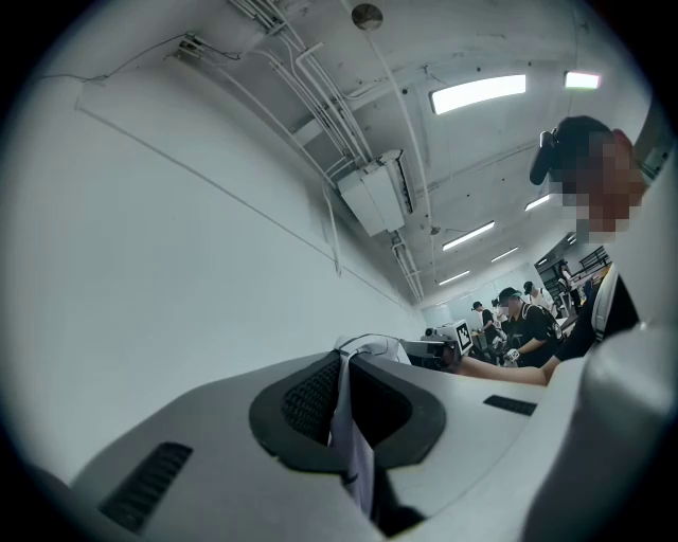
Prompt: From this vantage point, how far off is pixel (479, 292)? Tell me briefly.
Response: Estimated at 166.9 inches.

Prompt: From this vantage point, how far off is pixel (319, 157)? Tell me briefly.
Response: Estimated at 57.1 inches.

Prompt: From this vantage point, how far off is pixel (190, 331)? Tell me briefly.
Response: Estimated at 12.2 inches.

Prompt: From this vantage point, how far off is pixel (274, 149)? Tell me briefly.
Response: Estimated at 41.8 inches.

